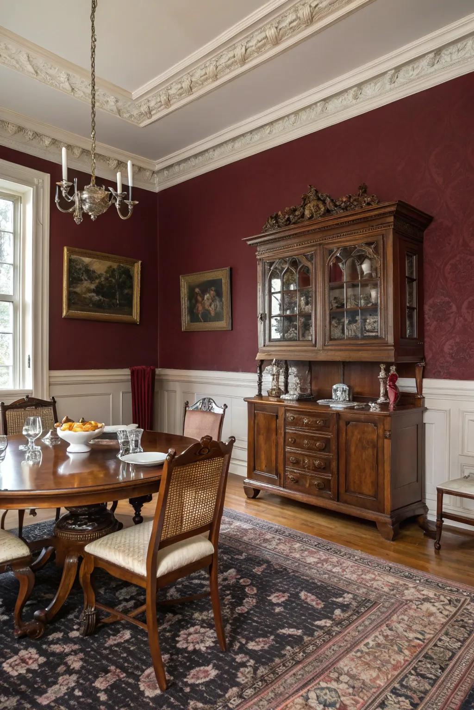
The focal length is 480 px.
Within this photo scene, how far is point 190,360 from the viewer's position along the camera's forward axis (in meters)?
5.93

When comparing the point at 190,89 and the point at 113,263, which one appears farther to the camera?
the point at 113,263

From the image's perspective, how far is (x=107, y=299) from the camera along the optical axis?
573 cm

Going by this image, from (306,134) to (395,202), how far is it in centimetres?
165

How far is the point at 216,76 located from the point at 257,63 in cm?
44

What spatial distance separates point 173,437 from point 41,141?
148 inches

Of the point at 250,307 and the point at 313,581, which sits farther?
the point at 250,307

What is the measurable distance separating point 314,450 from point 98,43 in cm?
376

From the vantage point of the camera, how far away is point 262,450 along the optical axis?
4.35 m

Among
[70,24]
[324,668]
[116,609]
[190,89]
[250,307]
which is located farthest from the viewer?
[250,307]

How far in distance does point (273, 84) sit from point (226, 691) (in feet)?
14.6

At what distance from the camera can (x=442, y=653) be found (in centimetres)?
212

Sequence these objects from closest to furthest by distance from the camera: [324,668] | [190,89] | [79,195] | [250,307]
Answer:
[324,668] → [79,195] → [190,89] → [250,307]

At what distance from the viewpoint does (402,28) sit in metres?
3.53

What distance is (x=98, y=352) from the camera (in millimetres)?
5676

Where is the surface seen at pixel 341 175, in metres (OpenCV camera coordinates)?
(0.96, -1.65, 4.41)

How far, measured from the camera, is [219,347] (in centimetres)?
557

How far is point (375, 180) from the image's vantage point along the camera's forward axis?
4172mm

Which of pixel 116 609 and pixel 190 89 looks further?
pixel 190 89

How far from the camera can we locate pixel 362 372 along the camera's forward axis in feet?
13.7

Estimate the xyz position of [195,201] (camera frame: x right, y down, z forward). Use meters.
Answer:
(-0.51, -1.88, 5.85)

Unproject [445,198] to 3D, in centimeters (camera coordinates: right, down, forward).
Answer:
(163, -123, 376)

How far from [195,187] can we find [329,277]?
8.67ft
